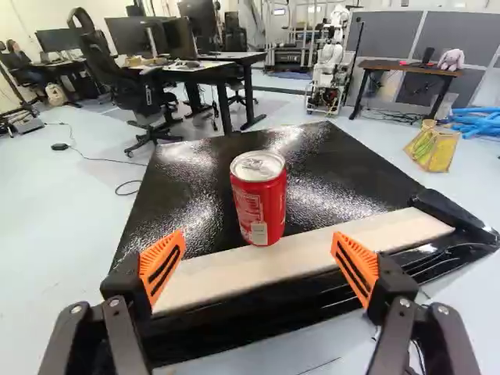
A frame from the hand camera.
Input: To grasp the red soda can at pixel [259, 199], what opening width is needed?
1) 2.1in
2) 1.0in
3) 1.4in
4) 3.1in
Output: 1
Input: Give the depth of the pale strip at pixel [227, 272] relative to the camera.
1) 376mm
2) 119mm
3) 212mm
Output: 3
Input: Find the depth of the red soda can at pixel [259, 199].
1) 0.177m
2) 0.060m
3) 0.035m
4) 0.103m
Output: 1
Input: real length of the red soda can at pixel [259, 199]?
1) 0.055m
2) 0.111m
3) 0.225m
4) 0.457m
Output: 2
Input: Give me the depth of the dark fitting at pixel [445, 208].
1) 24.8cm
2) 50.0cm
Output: 1
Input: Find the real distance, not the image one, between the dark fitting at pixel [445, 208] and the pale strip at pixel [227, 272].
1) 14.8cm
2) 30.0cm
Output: 2
